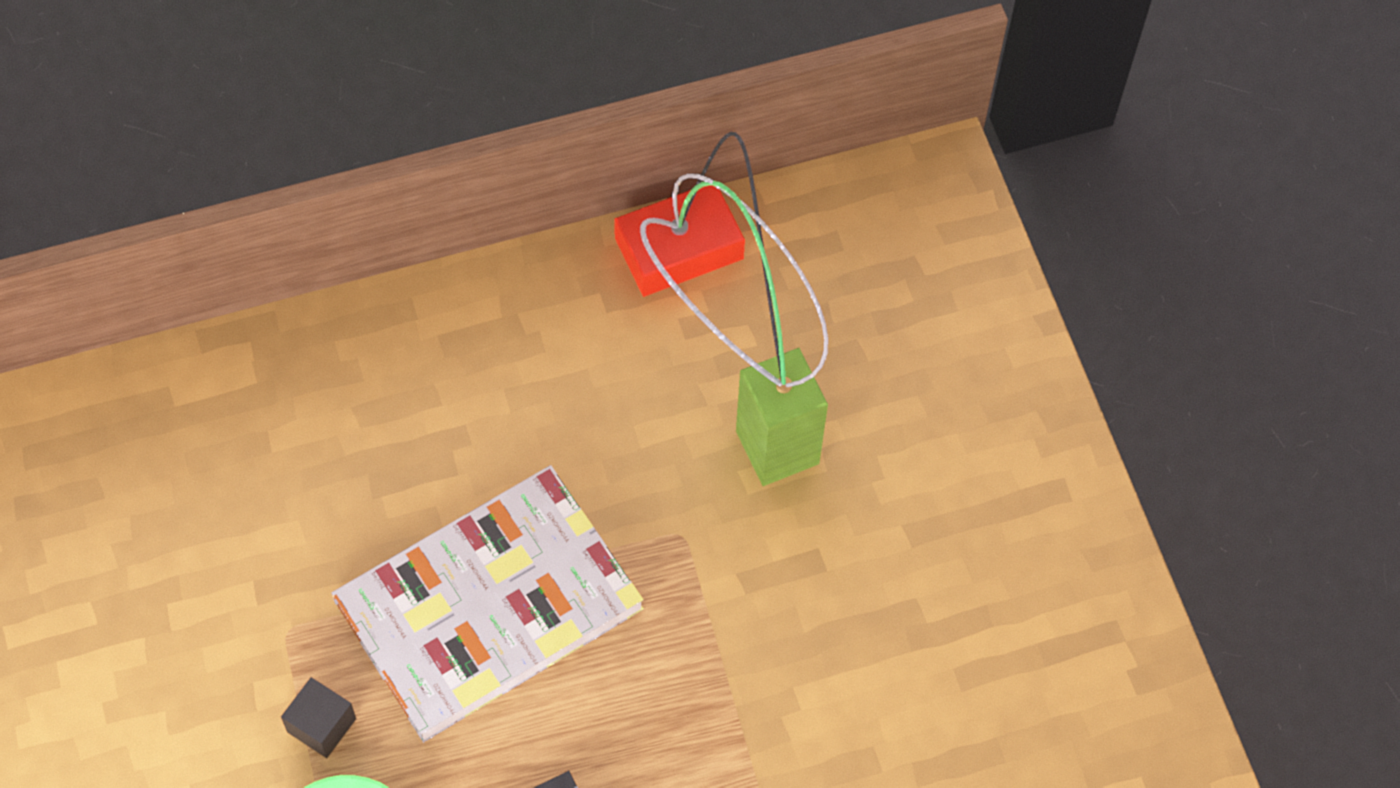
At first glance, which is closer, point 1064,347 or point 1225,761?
point 1225,761

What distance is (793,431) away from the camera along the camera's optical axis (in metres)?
2.370

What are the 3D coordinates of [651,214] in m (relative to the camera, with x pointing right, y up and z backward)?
(-0.049, 0.180, -2.539)

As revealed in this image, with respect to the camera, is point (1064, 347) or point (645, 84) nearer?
point (1064, 347)

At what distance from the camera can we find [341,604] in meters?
2.373

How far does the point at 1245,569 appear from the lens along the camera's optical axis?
3.400 m

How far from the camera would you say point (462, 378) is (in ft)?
8.222

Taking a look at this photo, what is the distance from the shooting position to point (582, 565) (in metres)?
2.394

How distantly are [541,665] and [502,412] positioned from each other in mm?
271

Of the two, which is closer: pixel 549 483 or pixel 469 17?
pixel 549 483

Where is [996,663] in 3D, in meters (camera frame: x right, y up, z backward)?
(0.280, -0.254, -2.386)

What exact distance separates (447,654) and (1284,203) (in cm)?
176.4

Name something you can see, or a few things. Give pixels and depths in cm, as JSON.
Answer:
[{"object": "book", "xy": [487, 602], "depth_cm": 237.6}]

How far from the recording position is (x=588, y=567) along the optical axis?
94.23 inches

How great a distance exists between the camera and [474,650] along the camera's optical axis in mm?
2355

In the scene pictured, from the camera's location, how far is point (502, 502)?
95.32 inches

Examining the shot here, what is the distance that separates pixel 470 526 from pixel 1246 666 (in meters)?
1.344

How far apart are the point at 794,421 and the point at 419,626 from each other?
400 mm
